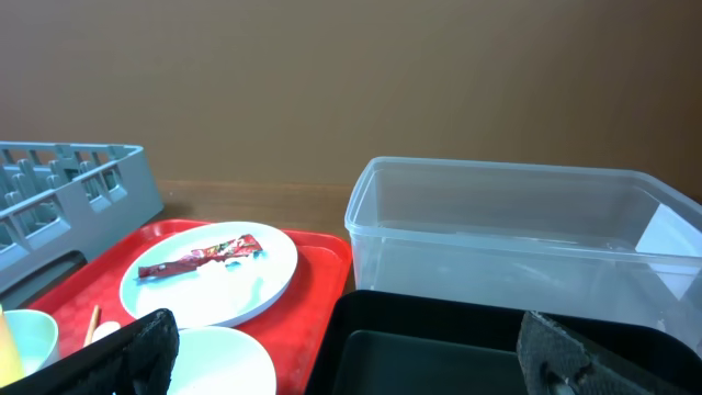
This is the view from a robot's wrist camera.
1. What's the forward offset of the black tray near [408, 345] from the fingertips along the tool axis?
16.0 centimeters forward.
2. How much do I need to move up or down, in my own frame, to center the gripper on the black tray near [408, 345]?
About 17.9 centimeters down.
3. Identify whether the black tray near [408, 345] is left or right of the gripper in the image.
I'm going with right.
